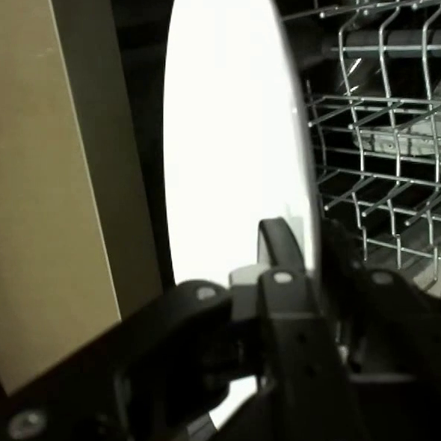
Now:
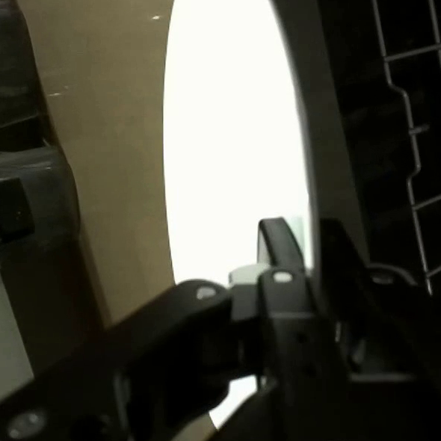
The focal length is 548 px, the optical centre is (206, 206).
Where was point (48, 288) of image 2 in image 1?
out of view
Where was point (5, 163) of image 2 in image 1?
out of view
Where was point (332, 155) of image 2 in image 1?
[115, 93]
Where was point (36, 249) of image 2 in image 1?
out of view
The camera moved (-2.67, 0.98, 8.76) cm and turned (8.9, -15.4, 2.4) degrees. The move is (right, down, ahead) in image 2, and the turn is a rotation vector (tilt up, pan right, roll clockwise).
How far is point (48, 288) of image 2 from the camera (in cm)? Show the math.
Same point in image 1: out of view, so can't triangulate
Estimated depth ≈ 83.6 cm
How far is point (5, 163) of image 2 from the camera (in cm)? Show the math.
Same point in image 1: out of view, so can't triangulate
Estimated depth ≈ 66.1 cm
